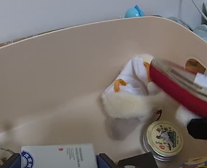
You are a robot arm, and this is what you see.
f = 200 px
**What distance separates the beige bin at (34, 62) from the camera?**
Around 21.1 centimeters.

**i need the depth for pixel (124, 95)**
23.7 centimeters or so.

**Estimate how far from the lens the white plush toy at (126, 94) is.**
The camera is 23.7 centimeters from the white plush toy at (126, 94).

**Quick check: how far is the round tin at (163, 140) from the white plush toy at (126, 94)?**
That's roughly 7.3 centimeters.

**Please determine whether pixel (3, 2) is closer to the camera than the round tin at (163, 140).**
no

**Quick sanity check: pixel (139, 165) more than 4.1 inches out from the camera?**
yes

